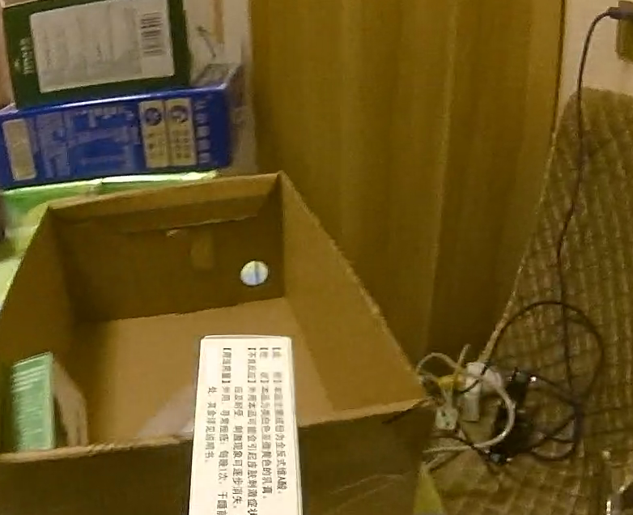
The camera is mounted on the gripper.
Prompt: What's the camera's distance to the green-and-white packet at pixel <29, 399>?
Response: Approx. 11.4in.

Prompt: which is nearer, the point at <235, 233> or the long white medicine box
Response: The long white medicine box.

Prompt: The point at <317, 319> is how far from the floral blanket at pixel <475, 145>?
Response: The camera can't see the floral blanket from here.

